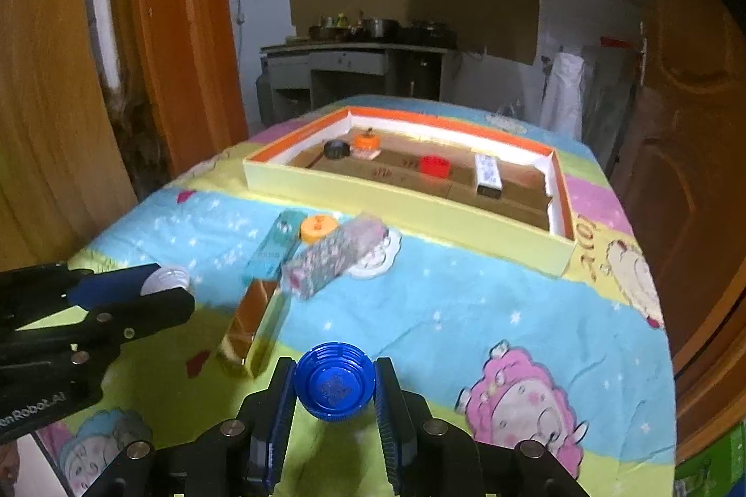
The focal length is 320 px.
Which one is closer to the lens, the orange cap near <315, 227> or the blue bottle cap near <335, 376>, in this image? -> The blue bottle cap
Can you estimate how wide the blue bottle cap near <335, 376> actually is? -> Approximately 2.9cm
The orange cap near <315, 227> and the blue bottle cap near <335, 376>: distance? -> Approximately 14.9cm
